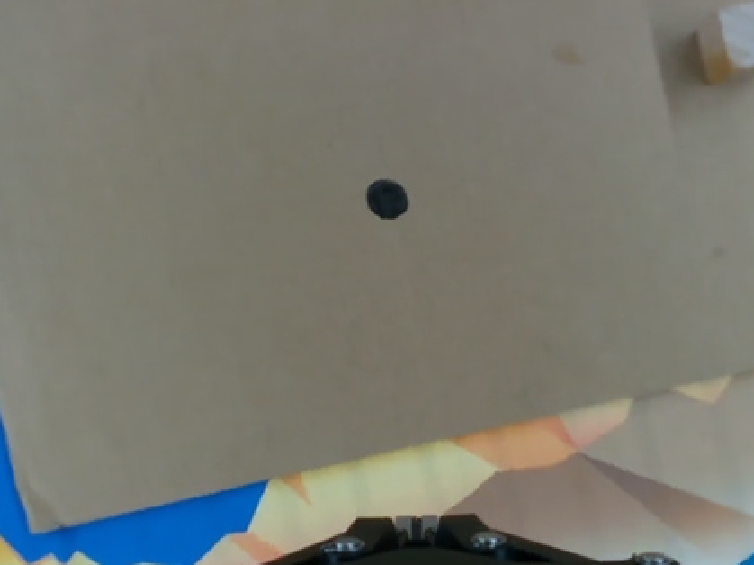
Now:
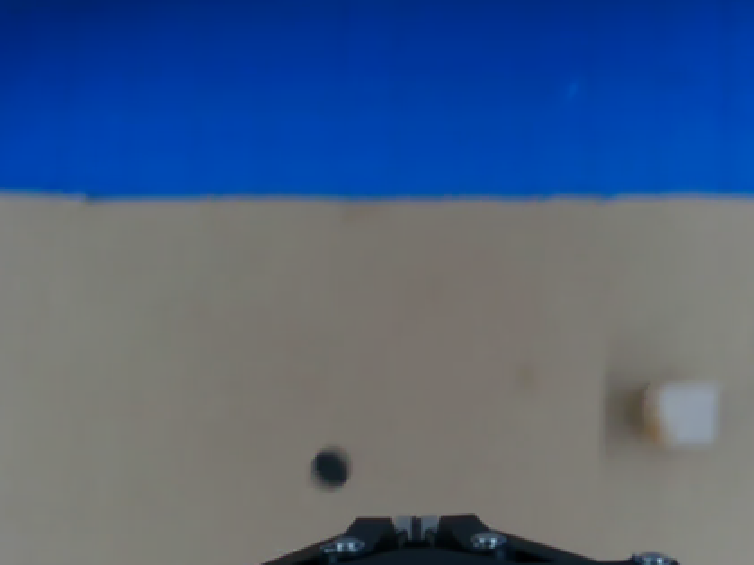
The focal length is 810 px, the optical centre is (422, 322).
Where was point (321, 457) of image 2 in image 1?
[374, 190]
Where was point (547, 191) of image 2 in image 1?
out of view
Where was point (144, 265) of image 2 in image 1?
[128, 33]
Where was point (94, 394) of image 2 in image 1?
[115, 185]
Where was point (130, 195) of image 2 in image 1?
out of view
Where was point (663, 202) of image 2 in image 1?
out of view
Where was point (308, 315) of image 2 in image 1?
[319, 45]
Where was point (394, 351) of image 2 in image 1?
[421, 61]
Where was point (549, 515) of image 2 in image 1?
[625, 192]
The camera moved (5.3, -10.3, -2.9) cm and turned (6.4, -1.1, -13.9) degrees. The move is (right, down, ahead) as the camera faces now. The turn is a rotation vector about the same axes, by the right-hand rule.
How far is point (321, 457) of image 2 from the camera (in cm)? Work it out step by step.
Same point in image 1: (374, 190)
Lens distortion: small
Without the rotation = (374, 190) rotated by (-6.4, 1.1, 13.9) degrees = (412, 275)
Parallax in y = 275 − 457 = -182 px
Pixels from centre = 275 − 322 = -47 px
Depth = (focal length × move down − pixels from centre × move ahead) ÷ parallax = (810 × (-10.3) − (-47) × (-2.9)) ÷ (-182) = (-8343 − 136.3) ÷ (-182) = -8479.3 ÷ (-182) = 46.6 cm
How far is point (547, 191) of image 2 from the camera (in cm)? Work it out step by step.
Same point in image 1: out of view, so can't triangulate
Estimated depth ≈ 49.0 cm
